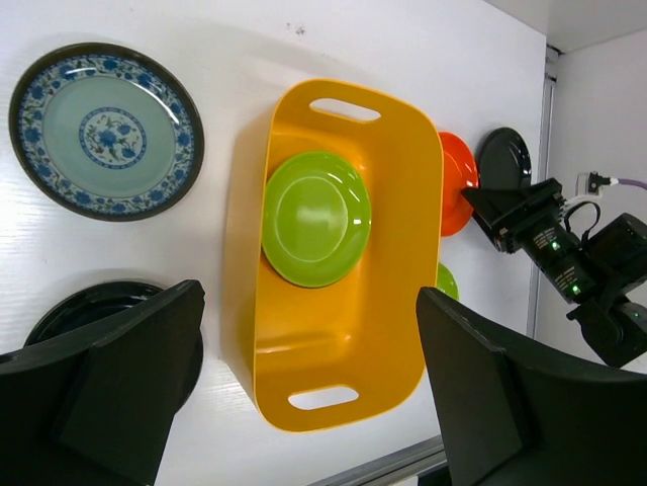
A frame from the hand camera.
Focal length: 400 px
Does the left side of the frame lie nearer to the black plate @ <96, 305> than the right side does? Format: JSON
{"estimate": "yes"}
If this photo were cut into a left photo and a right photo, which one, left or right, would the patterned grey-blue plate @ <106, 131> mostly fit into? Format: JSON
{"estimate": "left"}
To get the patterned grey-blue plate @ <106, 131> out of the picture by the shortest sideways route, do I slide it right or left? Format: JSON
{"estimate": "left"}
